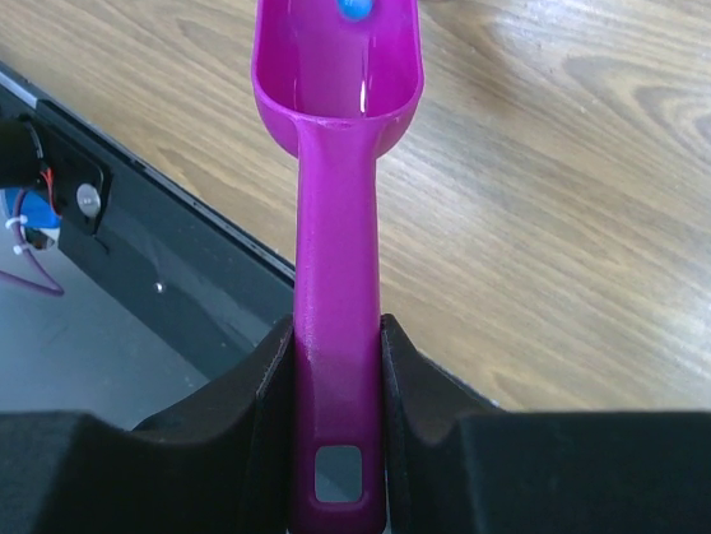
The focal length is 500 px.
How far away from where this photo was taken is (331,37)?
19.2cm

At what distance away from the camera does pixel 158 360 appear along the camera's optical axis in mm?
454

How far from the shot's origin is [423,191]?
29.4 cm

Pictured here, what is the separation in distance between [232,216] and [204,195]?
0.098 ft

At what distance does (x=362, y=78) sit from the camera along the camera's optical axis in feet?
0.624

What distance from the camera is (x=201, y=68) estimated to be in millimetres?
349

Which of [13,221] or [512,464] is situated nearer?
[512,464]

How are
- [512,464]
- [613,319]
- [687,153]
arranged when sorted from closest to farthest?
[512,464] < [687,153] < [613,319]

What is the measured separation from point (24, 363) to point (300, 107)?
53.1 cm

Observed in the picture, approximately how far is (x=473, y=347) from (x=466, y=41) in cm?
17.4

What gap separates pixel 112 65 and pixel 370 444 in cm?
39.2

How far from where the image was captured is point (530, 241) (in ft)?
0.890

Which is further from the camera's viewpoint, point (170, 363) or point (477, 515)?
point (170, 363)

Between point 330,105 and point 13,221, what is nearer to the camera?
point 330,105

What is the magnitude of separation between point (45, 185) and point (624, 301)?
48.0cm

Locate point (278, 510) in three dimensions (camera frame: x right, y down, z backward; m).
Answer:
(-0.015, 0.047, -0.098)

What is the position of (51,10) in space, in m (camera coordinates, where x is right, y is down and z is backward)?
(-0.252, -0.212, -0.408)

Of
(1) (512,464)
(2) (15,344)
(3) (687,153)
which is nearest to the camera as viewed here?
(1) (512,464)

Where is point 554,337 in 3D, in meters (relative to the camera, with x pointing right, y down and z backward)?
(0.111, 0.039, -0.278)

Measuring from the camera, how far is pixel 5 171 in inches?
16.60

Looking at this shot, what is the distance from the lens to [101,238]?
0.452 meters

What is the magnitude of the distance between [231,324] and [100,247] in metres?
0.159

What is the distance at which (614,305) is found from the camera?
0.848 ft
